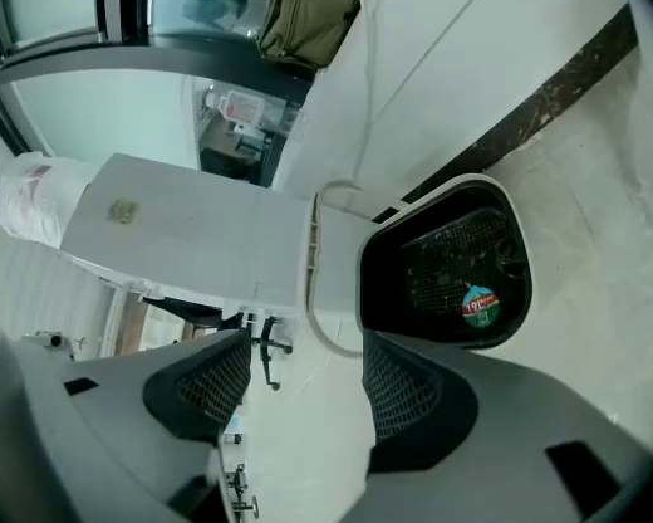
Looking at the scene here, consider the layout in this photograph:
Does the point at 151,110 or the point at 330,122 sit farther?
the point at 151,110

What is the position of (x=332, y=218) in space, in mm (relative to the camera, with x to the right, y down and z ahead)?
(16, -114, 495)

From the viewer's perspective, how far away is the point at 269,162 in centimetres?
71.4

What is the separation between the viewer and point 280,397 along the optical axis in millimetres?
1179

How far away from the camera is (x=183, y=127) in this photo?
54.3 centimetres

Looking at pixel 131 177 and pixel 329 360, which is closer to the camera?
pixel 131 177

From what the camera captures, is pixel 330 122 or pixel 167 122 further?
pixel 167 122

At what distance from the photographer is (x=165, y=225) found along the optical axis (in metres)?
0.294

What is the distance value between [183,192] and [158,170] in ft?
0.329

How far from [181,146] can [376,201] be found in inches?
35.08

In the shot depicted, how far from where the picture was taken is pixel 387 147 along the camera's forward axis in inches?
12.73

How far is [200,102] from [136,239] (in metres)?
0.651

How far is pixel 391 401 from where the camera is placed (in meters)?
0.073

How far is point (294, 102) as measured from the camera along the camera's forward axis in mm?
433

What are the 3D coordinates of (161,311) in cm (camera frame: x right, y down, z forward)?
(-282.4, 94.6, 257.5)

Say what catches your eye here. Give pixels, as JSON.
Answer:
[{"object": "white handle", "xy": [314, 268]}]

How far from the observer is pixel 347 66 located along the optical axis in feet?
0.678

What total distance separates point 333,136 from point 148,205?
404 millimetres
